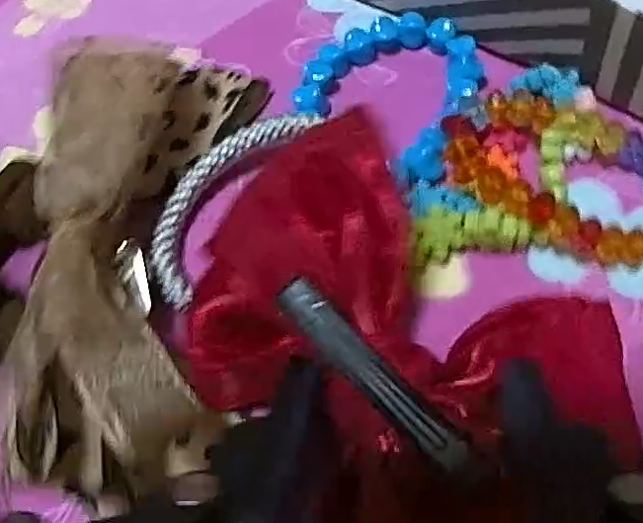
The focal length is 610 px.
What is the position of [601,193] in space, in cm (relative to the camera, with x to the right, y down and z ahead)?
(7.2, -1.7, 14.4)

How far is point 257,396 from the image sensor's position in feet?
0.382

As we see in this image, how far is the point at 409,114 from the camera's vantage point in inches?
6.48

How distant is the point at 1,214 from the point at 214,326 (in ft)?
0.278

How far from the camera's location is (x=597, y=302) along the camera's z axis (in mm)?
120

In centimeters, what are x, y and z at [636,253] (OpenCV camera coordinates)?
(7.4, -0.1, 12.9)

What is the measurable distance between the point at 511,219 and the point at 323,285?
0.048 meters

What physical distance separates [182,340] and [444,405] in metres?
0.061

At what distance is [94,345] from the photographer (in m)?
0.114

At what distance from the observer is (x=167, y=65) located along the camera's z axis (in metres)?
0.149

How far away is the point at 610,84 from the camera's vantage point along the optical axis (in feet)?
0.483

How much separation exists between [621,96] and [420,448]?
0.113m

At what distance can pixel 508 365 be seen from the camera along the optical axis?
10.4 centimetres

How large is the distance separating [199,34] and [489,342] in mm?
145

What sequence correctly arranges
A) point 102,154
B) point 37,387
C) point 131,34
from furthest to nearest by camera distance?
1. point 131,34
2. point 102,154
3. point 37,387

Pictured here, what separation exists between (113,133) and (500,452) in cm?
11.0

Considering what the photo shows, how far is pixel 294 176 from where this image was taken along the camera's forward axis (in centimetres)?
12.4

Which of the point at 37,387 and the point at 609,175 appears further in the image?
the point at 609,175

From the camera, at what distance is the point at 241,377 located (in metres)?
0.117

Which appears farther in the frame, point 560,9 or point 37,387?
point 560,9

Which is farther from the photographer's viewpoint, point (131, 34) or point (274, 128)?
point (131, 34)

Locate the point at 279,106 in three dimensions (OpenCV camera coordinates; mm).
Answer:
(-13, -45, 173)

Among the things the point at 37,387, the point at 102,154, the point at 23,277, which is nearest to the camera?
the point at 37,387
